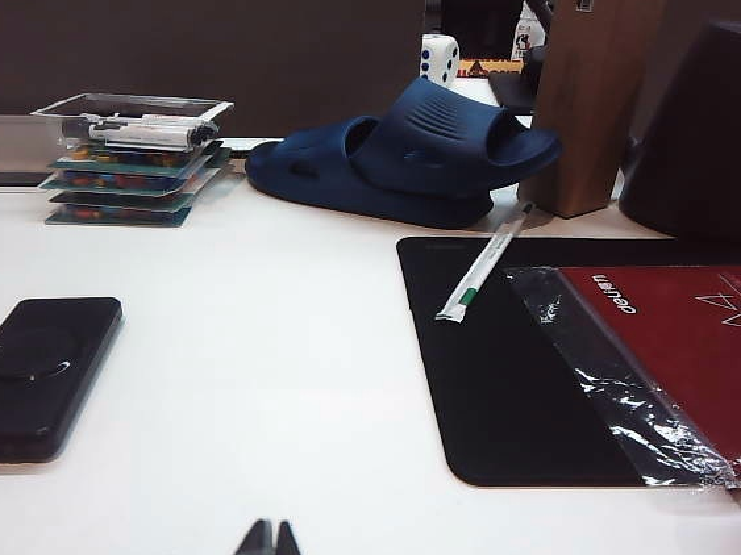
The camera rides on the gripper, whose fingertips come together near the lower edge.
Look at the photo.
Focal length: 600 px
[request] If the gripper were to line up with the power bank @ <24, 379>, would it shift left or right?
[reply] Left
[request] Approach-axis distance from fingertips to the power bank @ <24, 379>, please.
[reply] Roughly 0.20 meters
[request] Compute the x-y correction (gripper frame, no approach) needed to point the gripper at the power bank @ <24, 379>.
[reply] Left 0.16 meters; down 0.13 meters
